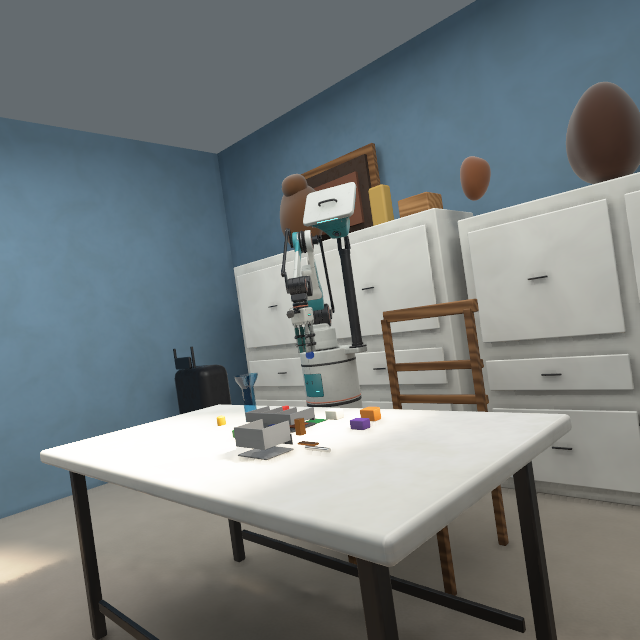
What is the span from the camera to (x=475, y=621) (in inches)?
67.03

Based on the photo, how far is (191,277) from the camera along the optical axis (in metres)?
4.93

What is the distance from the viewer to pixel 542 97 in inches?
118.59

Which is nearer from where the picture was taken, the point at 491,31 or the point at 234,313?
the point at 491,31

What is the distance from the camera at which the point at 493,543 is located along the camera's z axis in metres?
2.22

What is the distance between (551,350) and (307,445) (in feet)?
5.68

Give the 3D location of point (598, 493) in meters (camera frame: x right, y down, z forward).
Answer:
(1.389, 0.865, 2.494)

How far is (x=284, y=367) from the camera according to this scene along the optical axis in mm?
3931

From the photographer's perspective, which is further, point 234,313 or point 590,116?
point 234,313

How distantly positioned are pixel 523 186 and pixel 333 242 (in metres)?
1.27

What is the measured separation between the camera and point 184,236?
4920 mm

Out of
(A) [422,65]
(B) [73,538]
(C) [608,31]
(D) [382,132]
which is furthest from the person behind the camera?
(D) [382,132]

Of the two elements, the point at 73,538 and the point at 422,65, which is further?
the point at 422,65

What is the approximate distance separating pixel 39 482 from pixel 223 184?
10.647ft

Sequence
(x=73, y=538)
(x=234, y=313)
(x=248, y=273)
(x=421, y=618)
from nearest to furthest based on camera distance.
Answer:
(x=421, y=618) < (x=73, y=538) < (x=248, y=273) < (x=234, y=313)

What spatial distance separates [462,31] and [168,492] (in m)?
3.40

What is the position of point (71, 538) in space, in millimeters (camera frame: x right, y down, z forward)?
(-1499, 1318, 3016)

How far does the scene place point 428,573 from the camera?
2050 millimetres

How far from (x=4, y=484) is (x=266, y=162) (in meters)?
3.43

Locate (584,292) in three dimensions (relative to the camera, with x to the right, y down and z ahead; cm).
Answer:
(128.3, -13.3, 242.4)

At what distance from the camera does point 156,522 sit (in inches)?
121.38

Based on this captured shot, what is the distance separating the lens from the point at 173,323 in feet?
15.55

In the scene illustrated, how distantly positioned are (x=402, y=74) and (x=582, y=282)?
214.1 cm
